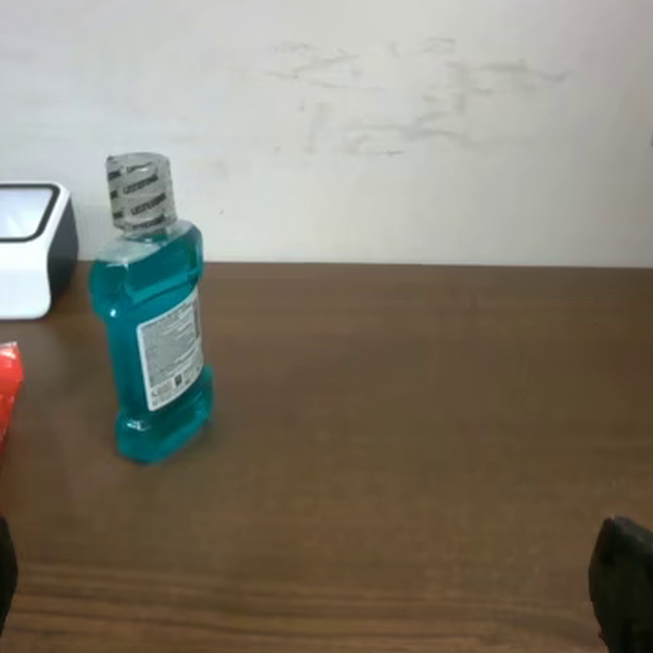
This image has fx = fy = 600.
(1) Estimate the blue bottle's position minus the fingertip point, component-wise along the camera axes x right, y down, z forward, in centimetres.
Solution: (-7.6, -6.6, 20.6)
